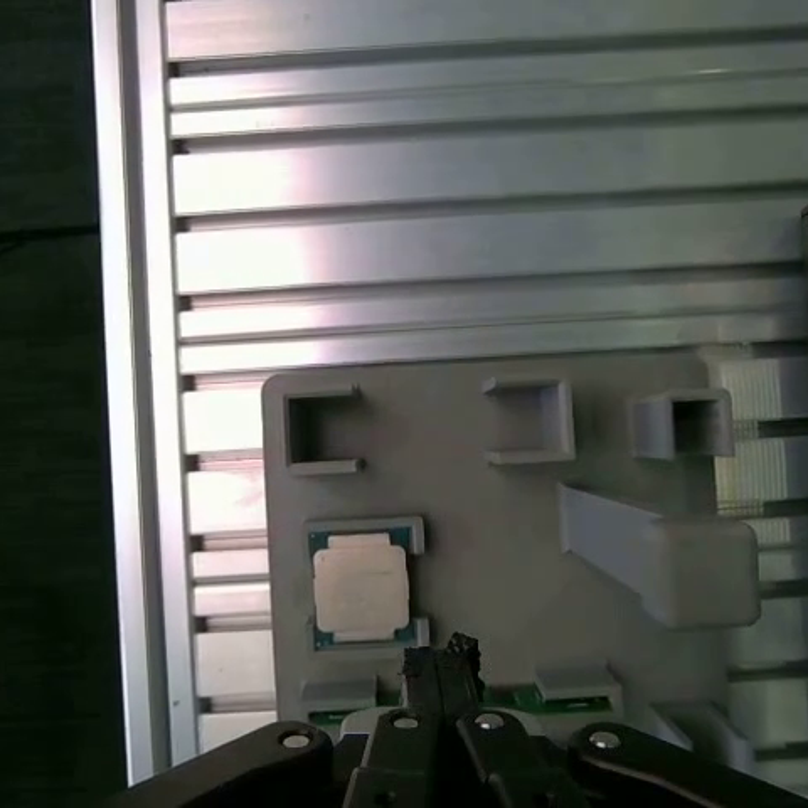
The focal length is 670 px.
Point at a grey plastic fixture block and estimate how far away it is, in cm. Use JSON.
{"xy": [691, 564], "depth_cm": 18.3}
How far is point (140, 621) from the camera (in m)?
0.329
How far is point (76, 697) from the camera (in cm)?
115.6
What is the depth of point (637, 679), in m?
0.322
